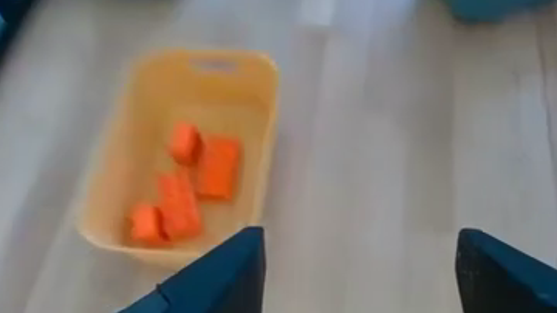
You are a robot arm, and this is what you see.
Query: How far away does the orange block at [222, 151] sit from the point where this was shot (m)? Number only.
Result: 0.493
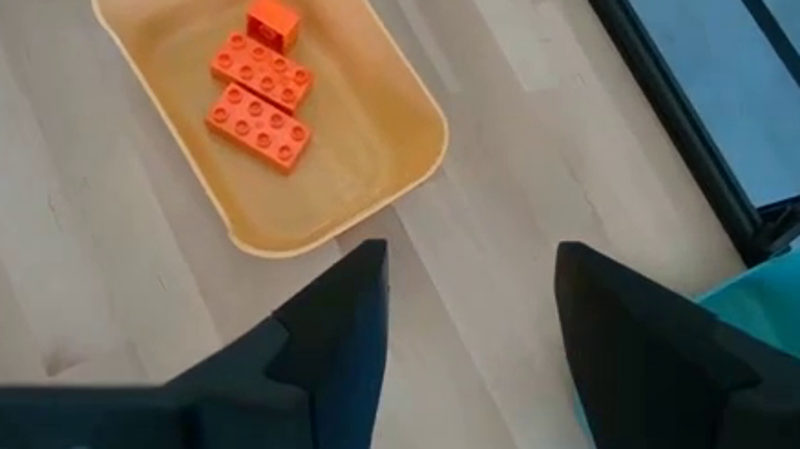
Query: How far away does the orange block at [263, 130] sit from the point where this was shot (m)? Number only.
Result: 0.398
